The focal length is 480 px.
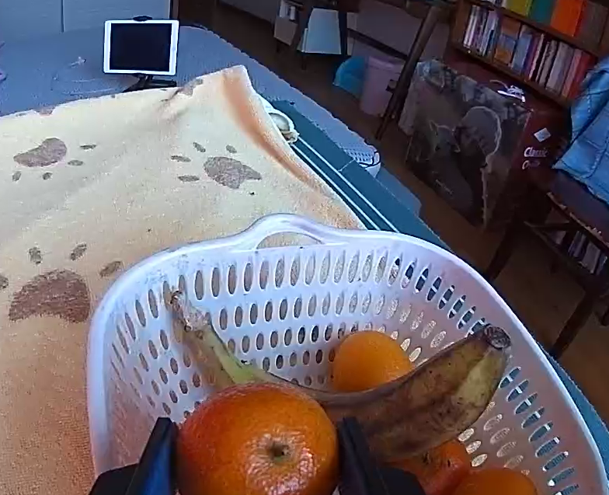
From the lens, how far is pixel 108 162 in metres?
0.333

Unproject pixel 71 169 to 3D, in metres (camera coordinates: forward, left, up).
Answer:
(0.323, 0.170, 0.062)

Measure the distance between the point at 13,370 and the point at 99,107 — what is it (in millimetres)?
273

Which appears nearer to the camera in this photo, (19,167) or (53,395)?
(53,395)

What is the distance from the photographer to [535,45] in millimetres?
1780

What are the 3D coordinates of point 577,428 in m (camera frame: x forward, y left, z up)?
(0.151, -0.106, -0.064)

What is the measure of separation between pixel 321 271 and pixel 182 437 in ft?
0.386

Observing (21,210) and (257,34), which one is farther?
(257,34)

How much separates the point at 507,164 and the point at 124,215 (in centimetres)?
162.5

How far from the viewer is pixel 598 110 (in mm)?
1376

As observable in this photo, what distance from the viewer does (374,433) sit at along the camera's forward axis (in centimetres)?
16.2

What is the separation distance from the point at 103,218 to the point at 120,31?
1208 mm

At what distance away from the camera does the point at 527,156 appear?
162.6cm

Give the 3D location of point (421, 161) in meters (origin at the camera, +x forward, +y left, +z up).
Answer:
(2.031, -0.511, 0.382)

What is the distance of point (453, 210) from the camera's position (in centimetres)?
189.2

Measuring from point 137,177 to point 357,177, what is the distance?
0.188m

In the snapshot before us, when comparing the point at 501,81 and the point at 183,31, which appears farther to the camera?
the point at 183,31

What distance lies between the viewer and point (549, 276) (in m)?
1.650

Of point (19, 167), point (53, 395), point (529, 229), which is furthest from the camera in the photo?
point (529, 229)

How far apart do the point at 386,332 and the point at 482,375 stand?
3.74 inches

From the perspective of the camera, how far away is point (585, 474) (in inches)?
5.49

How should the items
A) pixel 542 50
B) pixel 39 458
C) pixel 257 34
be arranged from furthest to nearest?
pixel 257 34 → pixel 542 50 → pixel 39 458

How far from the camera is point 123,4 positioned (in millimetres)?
3094
